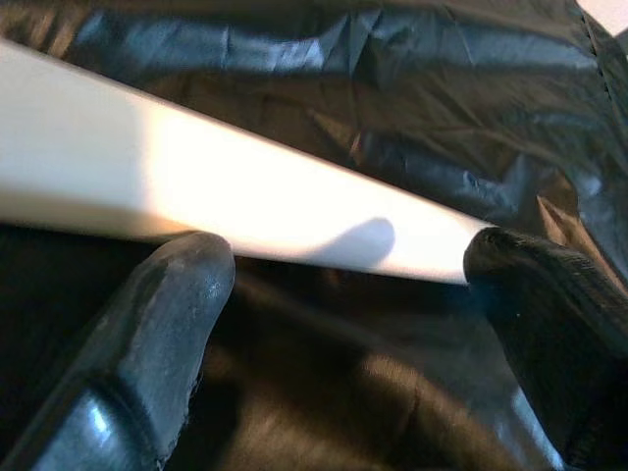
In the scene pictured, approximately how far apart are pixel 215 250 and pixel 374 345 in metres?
0.06

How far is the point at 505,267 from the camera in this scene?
0.08 meters

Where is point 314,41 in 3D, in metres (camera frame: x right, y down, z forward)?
(-0.001, -0.081, 0.165)

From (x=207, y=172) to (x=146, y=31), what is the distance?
0.185 feet

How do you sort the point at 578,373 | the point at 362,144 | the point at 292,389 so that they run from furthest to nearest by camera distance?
the point at 362,144
the point at 292,389
the point at 578,373

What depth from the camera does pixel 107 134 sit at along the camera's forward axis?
0.266 ft

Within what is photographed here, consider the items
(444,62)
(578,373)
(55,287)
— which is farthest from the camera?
(444,62)

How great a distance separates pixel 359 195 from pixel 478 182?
0.09m

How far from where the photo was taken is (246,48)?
0.464 ft

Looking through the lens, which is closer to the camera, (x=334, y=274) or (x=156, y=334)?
(x=156, y=334)

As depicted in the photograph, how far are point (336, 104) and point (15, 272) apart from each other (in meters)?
0.12

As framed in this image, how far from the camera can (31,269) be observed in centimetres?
8.3

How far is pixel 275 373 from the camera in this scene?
10.6cm

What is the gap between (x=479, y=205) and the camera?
18.2 cm

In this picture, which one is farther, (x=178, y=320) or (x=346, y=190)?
(x=346, y=190)

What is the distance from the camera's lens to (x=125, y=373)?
56 mm

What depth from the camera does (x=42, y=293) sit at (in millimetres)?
83

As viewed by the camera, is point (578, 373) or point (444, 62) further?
point (444, 62)

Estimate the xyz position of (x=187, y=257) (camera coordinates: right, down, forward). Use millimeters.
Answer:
(-25, 4, 78)

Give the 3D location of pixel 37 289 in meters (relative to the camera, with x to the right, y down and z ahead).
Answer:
(-0.059, 0.011, 0.083)

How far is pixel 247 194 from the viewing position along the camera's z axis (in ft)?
0.33

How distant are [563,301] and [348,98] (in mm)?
126

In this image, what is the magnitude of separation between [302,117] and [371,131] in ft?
0.10
